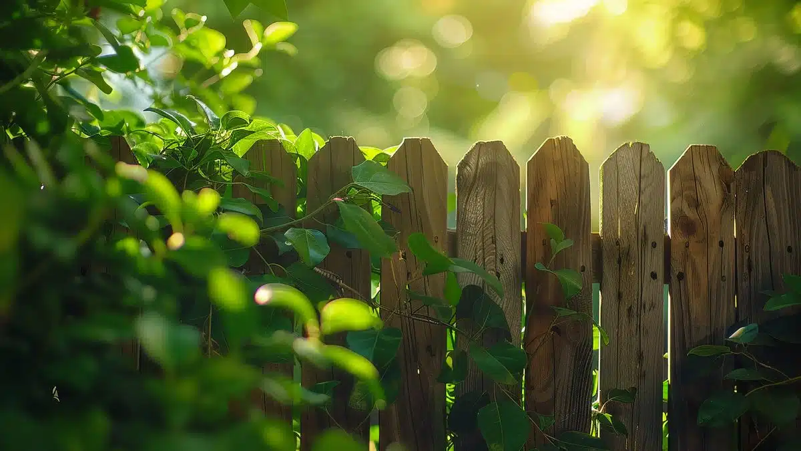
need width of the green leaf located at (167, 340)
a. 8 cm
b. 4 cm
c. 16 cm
b.
